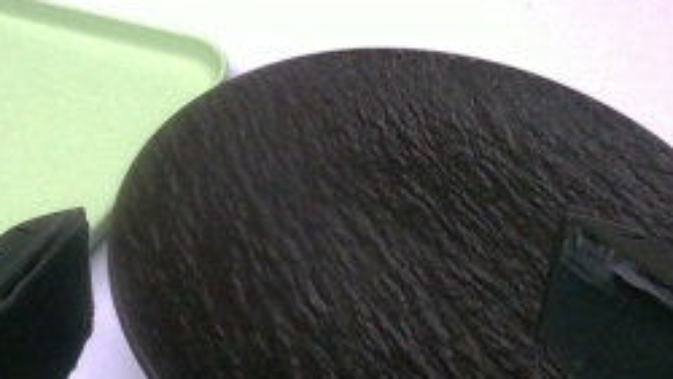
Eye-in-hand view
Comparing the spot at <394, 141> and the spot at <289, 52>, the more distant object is the spot at <289, 52>.
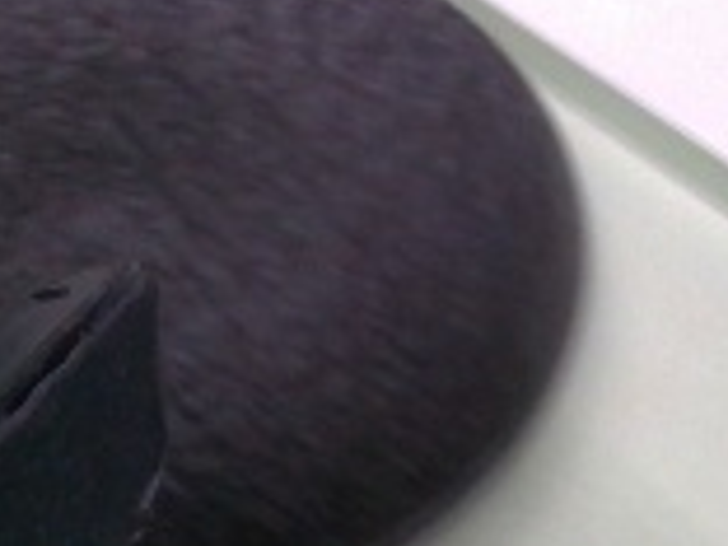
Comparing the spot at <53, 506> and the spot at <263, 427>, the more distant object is the spot at <263, 427>.
